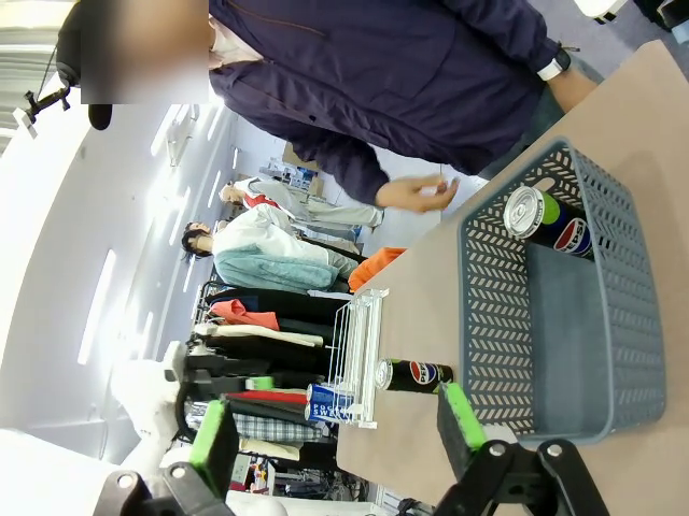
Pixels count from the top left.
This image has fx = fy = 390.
Give a pixel on any basket, and its distance along the optical axis in inches. Format: JSON Answer: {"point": [561, 418], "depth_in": 16.3}
How far does the camera sit from the surface at x=266, y=156, in inches? Format: JSON Answer: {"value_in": 204.6}
Find the depth of the surface at x=674, y=268. (in inches) Format: JSON Answer: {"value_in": 12.0}
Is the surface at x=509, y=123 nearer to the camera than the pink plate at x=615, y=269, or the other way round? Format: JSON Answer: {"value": null}
